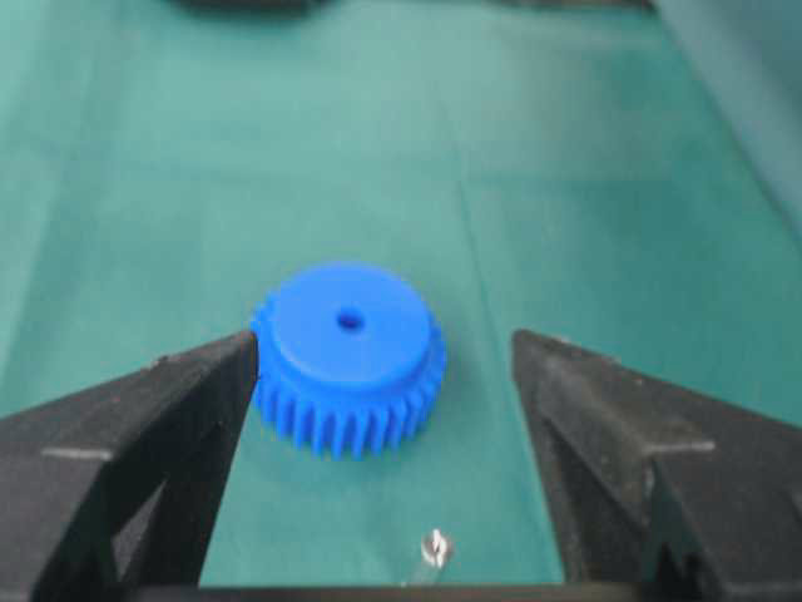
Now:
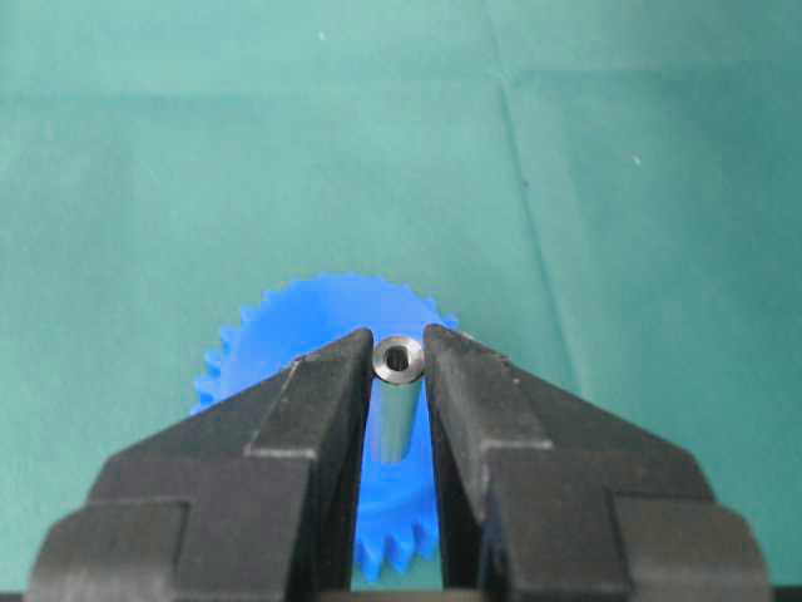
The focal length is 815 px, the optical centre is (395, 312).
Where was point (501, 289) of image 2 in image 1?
[484, 325]
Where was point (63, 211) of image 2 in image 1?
[202, 256]
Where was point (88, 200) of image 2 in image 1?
[219, 252]
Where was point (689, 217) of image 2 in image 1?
[609, 297]
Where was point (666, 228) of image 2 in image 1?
[593, 302]
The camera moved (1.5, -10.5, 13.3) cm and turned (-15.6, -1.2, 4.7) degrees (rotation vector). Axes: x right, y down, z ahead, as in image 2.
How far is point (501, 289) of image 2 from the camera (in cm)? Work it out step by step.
In image 1: (484, 325)
Lens distortion: small
Corrected for the turn = (484, 325) rotated by (15.6, 1.2, -4.7) degrees = (496, 90)
Parallax in y = 90 - 289 = -199 px
Pixels from centre = 90 - 312 = -222 px
Depth = (focal length * move down - pixels from centre * move ahead) / parallax = (815 * (-10.5) - (-222) * 13.3) / (-199) = (-8557.5 - (-2952.6)) / (-199) = -5604.9 / (-199) = 28.2 cm
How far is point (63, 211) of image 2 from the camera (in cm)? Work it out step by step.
In image 1: (202, 256)
Lens distortion: small
Corrected for the turn = (202, 256) rotated by (15.6, 1.2, -4.7) degrees = (196, 41)
Parallax in y = 41 - 211 = -170 px
Pixels from centre = 41 - 312 = -271 px
Depth = (focal length * move down - pixels from centre * move ahead) / parallax = (815 * (-10.5) - (-271) * 13.3) / (-170) = (-8557.5 - (-3604.3)) / (-170) = -4953.2 / (-170) = 29.1 cm
